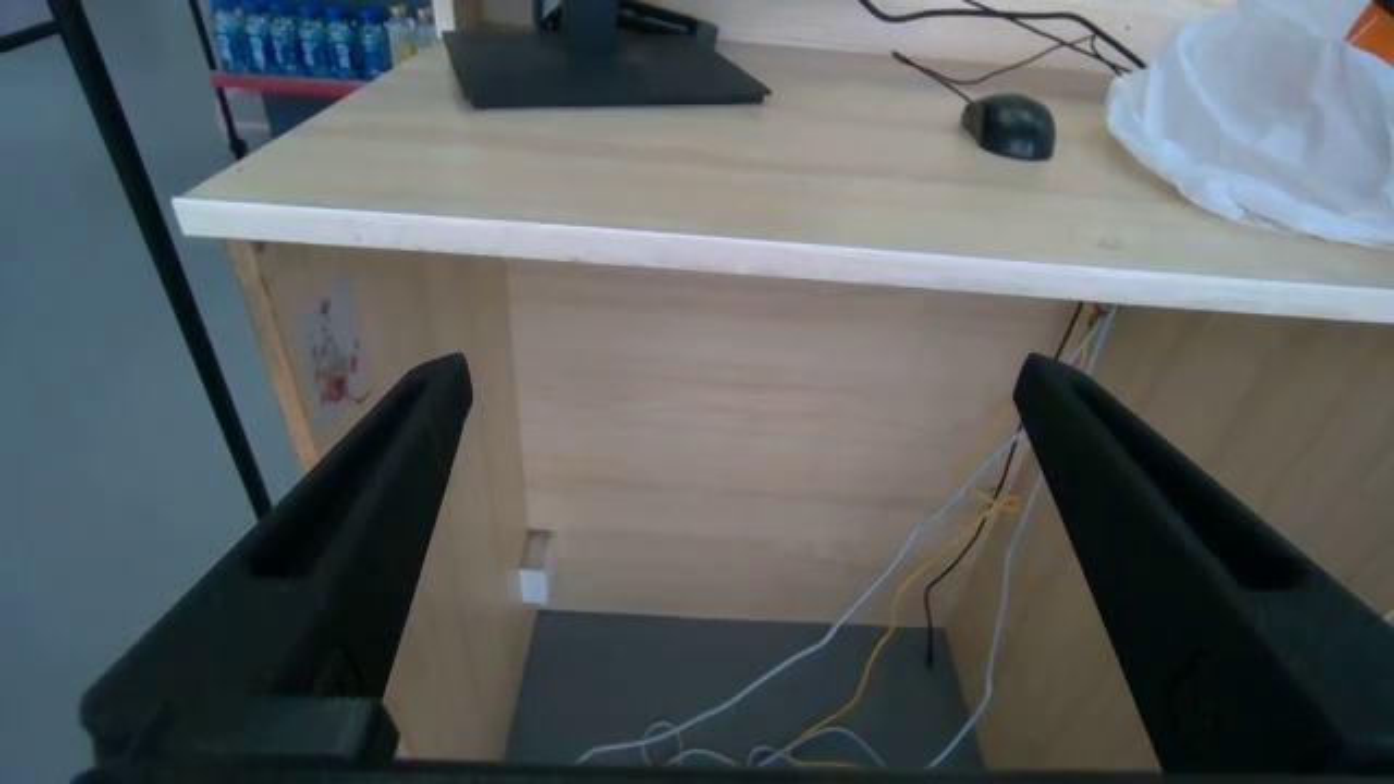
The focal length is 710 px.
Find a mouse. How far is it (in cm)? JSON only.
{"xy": [1009, 120], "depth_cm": 48.7}
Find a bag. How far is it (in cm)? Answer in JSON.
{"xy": [1251, 116], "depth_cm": 41.1}
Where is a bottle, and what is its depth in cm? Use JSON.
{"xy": [340, 35], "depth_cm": 157.4}
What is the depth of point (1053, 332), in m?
0.906
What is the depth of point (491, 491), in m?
0.880
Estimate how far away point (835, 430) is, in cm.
101.2
